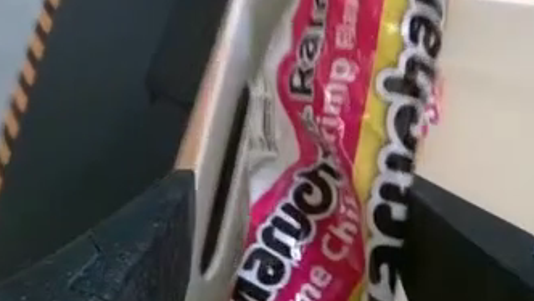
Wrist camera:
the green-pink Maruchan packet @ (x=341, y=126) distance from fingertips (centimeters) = 2
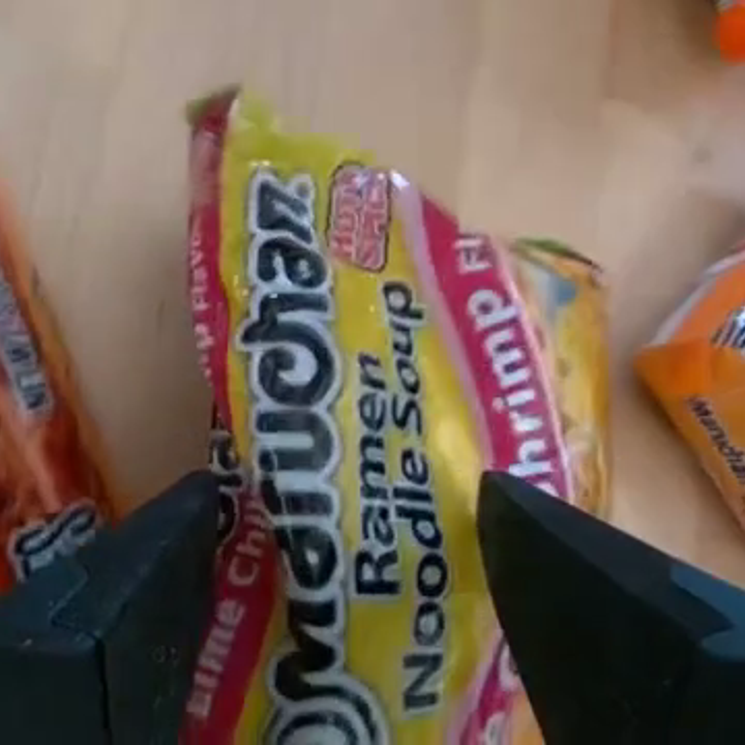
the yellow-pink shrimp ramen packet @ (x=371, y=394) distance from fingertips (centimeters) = 2
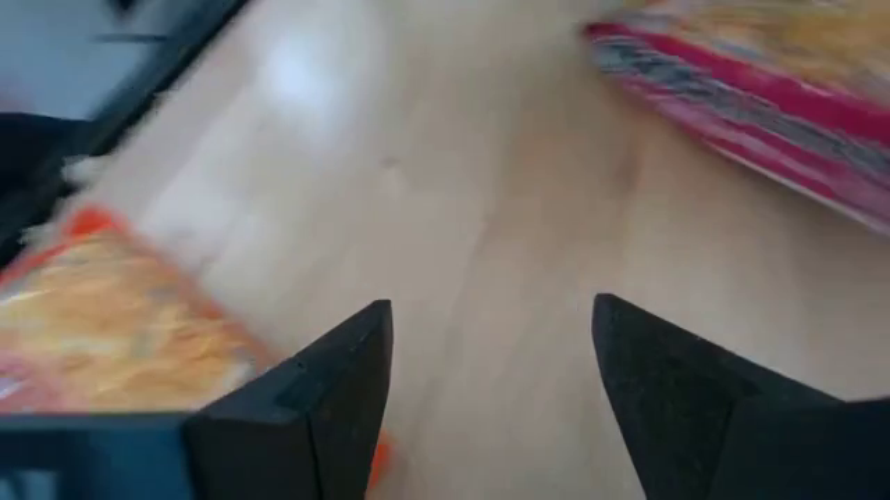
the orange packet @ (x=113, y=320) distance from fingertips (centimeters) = 10
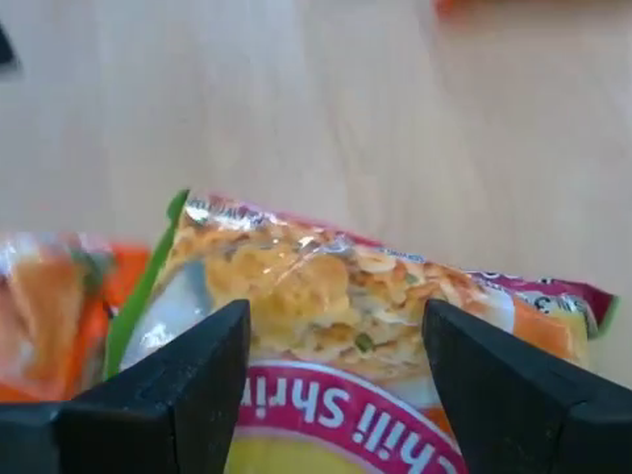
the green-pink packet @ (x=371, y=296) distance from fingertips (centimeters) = 1
